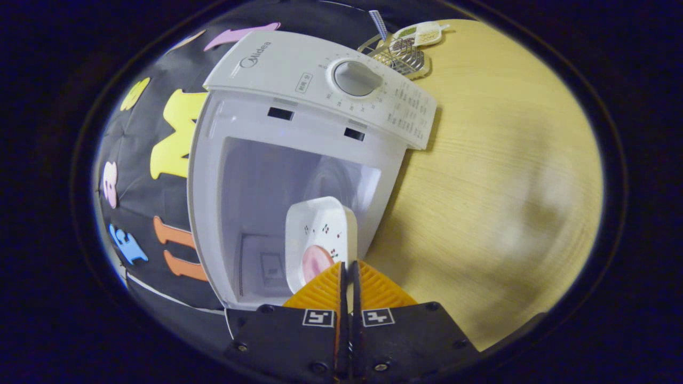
* **estimated 3D distance, pixel 370,80 to pixel 406,168:** 6 inches
* **pixel 449,123 distance from viewpoint:** 6 inches
* **pixel 370,80 camera distance:** 4 inches
* **pixel 382,239 z distance from camera:** 10 inches
* **3D dist pixel 268,89 to pixel 449,123:** 8 inches
* **shallower of pixel 268,89 and pixel 219,181:** Pixel 268,89
